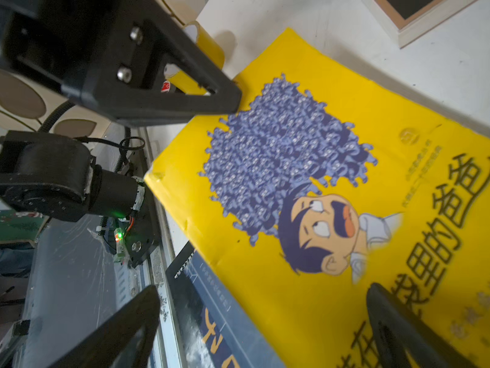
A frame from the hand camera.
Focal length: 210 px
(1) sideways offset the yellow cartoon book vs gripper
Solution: right 4.3 centimeters
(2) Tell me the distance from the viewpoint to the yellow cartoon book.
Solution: ~12.2 centimeters
